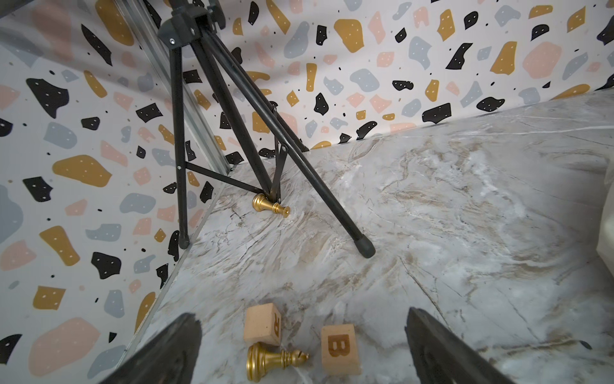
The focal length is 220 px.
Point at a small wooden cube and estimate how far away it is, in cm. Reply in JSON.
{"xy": [263, 317], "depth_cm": 21.5}
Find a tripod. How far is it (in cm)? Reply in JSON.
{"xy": [188, 27], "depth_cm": 21.5}
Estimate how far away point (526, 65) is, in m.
0.393
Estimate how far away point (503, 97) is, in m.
0.427
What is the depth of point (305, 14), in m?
0.373
